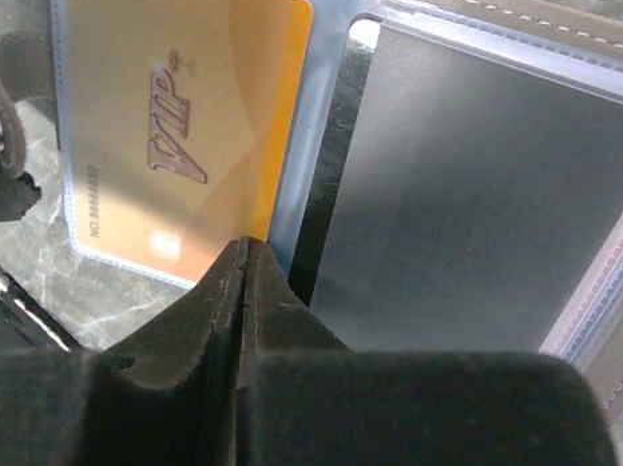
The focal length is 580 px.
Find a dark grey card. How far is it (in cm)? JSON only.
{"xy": [475, 184], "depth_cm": 11.0}
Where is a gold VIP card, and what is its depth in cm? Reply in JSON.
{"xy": [187, 38], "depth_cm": 12.4}
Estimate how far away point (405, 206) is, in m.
0.118
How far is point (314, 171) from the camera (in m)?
0.126
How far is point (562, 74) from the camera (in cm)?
9.8
